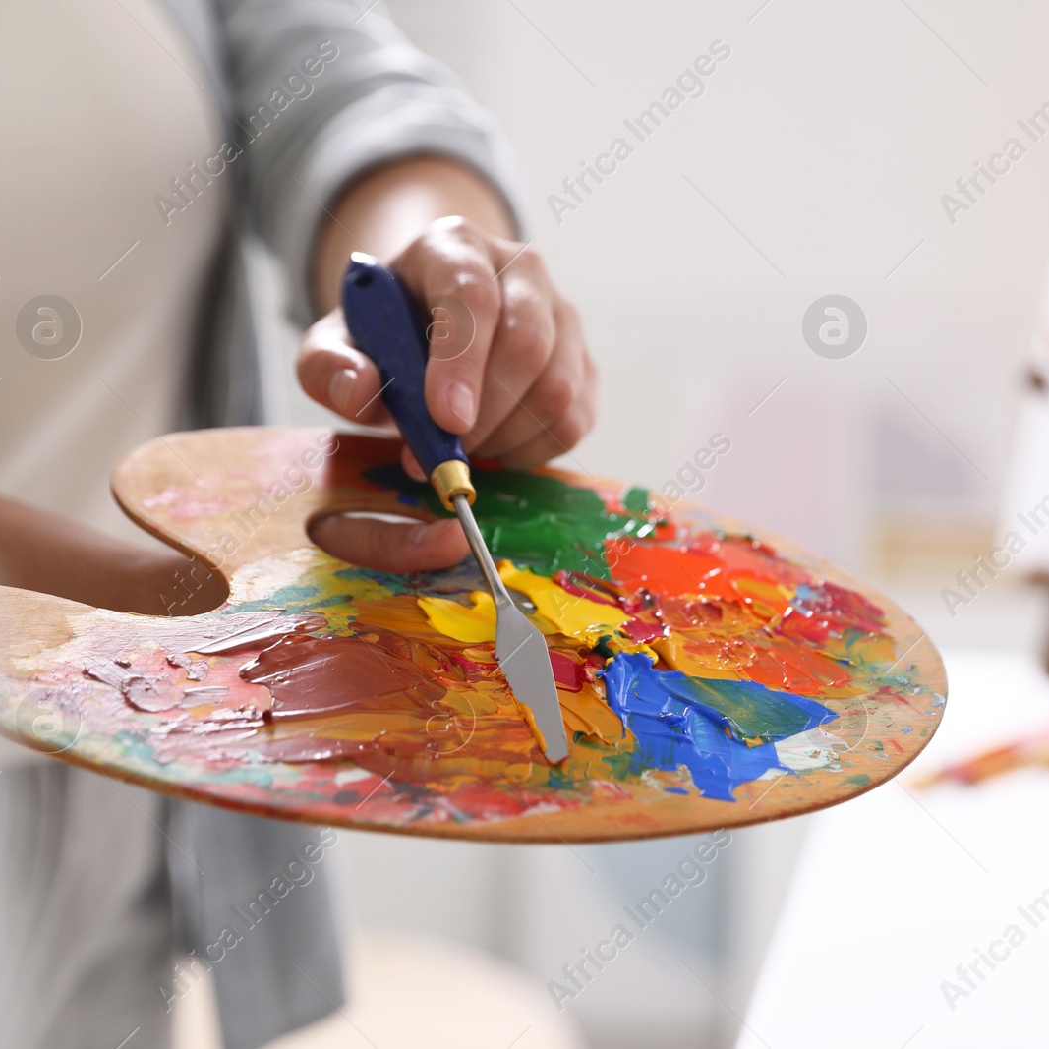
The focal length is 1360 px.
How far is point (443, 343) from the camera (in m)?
0.531
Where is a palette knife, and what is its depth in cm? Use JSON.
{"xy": [446, 469], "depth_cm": 51.5}
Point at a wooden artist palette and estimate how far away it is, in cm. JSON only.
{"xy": [423, 679], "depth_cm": 44.1}
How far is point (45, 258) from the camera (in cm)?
66.0
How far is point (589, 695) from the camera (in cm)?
44.3
